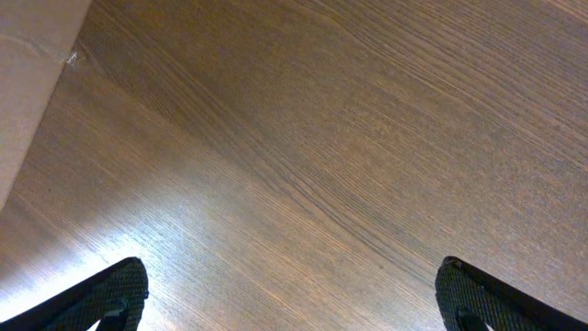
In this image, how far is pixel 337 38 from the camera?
0.29 m

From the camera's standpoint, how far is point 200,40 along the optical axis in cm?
32.2

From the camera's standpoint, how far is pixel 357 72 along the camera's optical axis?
29.2cm

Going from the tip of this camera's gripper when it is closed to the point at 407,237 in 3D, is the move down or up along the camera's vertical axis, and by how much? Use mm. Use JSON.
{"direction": "down", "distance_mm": 37}

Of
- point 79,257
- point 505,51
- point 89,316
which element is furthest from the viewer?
point 79,257

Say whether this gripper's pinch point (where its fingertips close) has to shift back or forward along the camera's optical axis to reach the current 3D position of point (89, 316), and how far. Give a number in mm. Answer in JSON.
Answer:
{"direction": "back", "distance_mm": 26}

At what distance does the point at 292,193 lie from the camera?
31.6 centimetres

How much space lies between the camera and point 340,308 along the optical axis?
0.32 m

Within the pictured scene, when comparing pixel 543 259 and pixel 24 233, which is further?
pixel 24 233

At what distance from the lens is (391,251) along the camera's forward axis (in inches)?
11.84

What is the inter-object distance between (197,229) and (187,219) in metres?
0.02

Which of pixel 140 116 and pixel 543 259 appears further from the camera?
pixel 140 116

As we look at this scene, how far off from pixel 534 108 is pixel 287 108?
0.23 meters

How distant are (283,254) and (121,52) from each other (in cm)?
29.5

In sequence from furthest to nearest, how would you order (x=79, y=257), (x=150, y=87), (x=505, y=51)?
(x=79, y=257)
(x=150, y=87)
(x=505, y=51)

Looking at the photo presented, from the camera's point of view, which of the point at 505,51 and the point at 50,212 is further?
the point at 50,212

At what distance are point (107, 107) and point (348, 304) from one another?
0.36 m

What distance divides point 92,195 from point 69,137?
7.7cm

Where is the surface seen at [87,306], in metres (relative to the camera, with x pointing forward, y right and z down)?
(0.069, -0.048, 0.033)

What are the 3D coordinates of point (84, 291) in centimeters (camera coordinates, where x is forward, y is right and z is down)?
(7.0, -5.0, 2.9)

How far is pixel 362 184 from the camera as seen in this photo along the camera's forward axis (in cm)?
30.1

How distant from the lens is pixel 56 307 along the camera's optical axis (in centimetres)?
6.3

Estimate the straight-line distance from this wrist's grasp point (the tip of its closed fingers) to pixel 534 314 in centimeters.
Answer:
6.1

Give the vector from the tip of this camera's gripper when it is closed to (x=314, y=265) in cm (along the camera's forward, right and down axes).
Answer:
(22.2, 2.2, 7.2)

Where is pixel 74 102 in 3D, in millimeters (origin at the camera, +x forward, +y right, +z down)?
(360, -269, -78)

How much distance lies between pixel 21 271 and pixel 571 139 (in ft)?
2.15

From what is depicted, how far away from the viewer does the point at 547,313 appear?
6.0 centimetres
